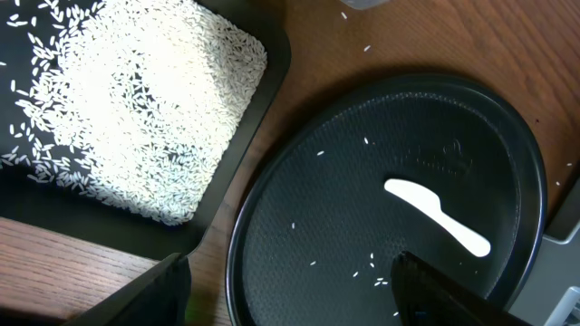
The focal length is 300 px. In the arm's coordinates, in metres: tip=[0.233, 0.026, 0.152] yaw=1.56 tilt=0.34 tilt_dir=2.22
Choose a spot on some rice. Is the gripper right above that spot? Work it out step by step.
Rice: pixel (148, 116)
Spot straight below the gripper: (240, 160)
Offset right in the image ~ -0.066 m
Offset up in the image ~ 0.036 m
Image right, in the arm's axes = (cos(yaw), sin(yaw)) = (cos(1.56), sin(1.56)) = (0.011, 1.000)
Image up, in the arm's axes = (-sin(yaw), cos(yaw)) = (-1.000, 0.011)
Move = offset right * image right + offset up * image up = -0.066 * (0.011, 1.000) + 0.036 * (-1.000, 0.011) = (-0.037, -0.066) m
Goal = tip + move = (0.233, 0.026) + (-0.037, -0.066) = (0.196, -0.040) m
Length of the move = sqrt((-0.037)**2 + (-0.066)**2) = 0.076 m
Lined up (within 0.02 m)? 0.076 >= 0.02, so no
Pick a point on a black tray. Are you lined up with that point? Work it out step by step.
Black tray: pixel (47, 206)
Spot straight below the gripper: (240, 160)
Offset right in the image ~ -0.135 m
Offset up in the image ~ -0.024 m
Image right, in the arm's axes = (cos(yaw), sin(yaw)) = (cos(1.56), sin(1.56)) = (0.011, 1.000)
Image up, in the arm's axes = (-sin(yaw), cos(yaw)) = (-1.000, 0.011)
Move = offset right * image right + offset up * image up = -0.135 * (0.011, 1.000) + (-0.024) * (-1.000, 0.011) = (0.023, -0.135) m
Goal = tip + move = (0.233, 0.026) + (0.023, -0.135) = (0.256, -0.109) m
Length of the move = sqrt(0.023**2 + (-0.135)**2) = 0.137 m
Lined up (within 0.02 m)? 0.137 >= 0.02, so no
